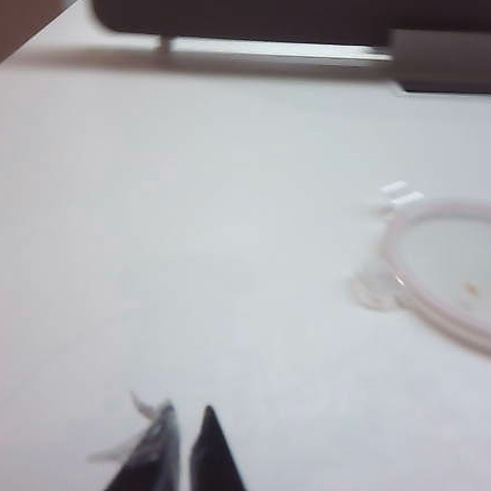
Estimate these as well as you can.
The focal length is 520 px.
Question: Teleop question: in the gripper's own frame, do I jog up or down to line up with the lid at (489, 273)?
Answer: down

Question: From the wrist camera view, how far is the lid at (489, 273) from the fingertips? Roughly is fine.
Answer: 31 centimetres

